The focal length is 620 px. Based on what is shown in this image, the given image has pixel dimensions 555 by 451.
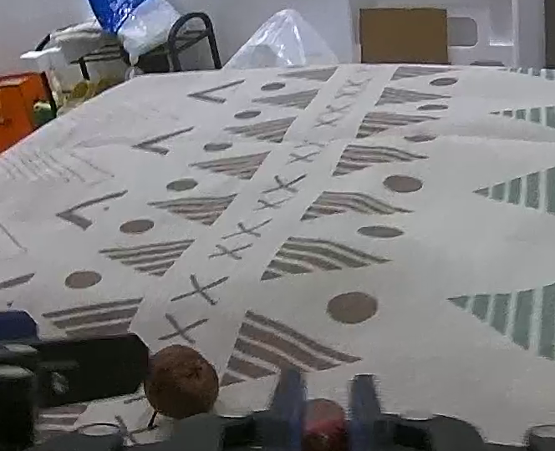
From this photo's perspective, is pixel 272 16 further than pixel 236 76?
Yes

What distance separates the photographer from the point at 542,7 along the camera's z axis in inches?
56.97

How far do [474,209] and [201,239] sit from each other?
0.128 metres

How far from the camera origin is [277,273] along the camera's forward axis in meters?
0.255

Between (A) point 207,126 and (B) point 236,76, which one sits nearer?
(A) point 207,126

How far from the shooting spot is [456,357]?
203mm

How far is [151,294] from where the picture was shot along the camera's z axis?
0.262 meters

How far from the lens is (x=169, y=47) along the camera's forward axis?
5.835ft

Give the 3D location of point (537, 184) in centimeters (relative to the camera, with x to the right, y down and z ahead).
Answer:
(12.4, -2.0, 28.1)

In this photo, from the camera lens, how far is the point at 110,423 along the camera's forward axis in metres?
0.215

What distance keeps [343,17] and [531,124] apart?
4.900 ft

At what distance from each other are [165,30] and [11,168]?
150.0 cm

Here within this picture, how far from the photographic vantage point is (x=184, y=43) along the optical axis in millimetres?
1856

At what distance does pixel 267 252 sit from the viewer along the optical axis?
26.9 cm

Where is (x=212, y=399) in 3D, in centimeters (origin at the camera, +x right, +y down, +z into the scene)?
(-2.3, 6.0, 20.8)

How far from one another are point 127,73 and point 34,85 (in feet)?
1.872

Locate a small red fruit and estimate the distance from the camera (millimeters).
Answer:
(325, 450), 131 millimeters

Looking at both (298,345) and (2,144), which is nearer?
(298,345)
